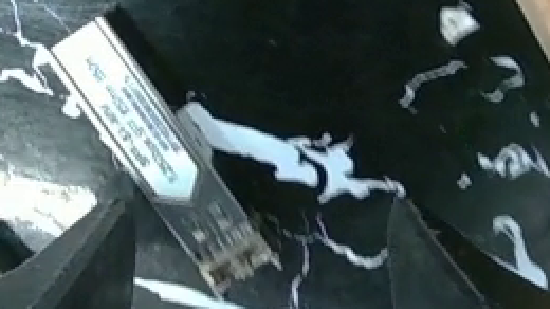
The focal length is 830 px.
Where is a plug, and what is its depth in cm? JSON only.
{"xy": [159, 149], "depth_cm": 15.0}
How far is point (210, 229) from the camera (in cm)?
15.3
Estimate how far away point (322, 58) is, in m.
0.15
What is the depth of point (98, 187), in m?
0.16
